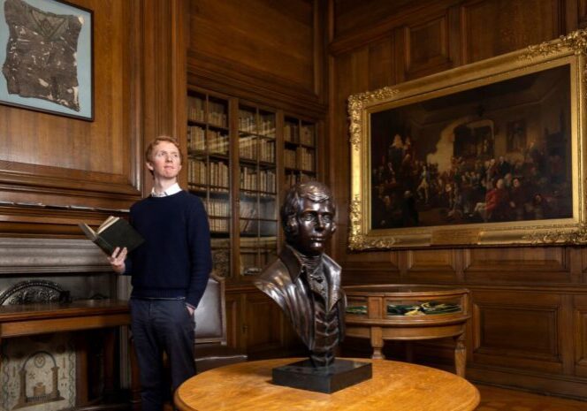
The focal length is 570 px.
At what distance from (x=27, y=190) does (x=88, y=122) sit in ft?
2.38

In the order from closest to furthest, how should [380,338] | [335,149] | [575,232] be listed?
1. [380,338]
2. [575,232]
3. [335,149]

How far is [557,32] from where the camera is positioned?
4789 mm

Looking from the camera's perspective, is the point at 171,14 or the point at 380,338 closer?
the point at 380,338

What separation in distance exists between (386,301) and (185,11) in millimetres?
3254

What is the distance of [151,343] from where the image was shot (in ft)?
8.77

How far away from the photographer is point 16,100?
392 centimetres

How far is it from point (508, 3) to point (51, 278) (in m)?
4.50

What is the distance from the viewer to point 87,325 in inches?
137

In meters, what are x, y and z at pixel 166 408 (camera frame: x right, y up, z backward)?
(-0.94, -1.50, -4.18)

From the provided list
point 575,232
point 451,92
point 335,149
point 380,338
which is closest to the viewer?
point 380,338

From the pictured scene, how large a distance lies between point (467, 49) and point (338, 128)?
174cm

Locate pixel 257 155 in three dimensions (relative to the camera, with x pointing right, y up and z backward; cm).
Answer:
(-37, 53, -589)

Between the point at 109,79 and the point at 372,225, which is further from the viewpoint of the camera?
the point at 372,225

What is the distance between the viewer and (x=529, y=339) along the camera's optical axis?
4.76 meters

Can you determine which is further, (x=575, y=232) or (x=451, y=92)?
(x=451, y=92)

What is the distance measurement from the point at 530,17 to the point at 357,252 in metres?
2.85

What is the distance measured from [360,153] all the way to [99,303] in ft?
11.1

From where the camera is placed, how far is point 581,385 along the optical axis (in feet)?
14.5

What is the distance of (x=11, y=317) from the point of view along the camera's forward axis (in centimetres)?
314

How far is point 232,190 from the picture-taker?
561 centimetres

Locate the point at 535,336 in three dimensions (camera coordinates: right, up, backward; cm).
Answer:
(202, -110, -473)

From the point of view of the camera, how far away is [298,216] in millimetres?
1863
